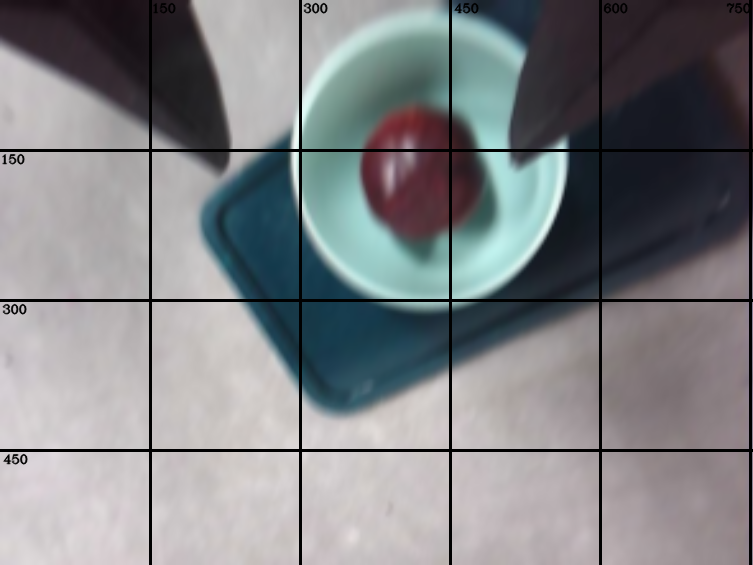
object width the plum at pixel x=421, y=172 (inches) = 2.2
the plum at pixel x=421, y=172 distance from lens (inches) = 9.3
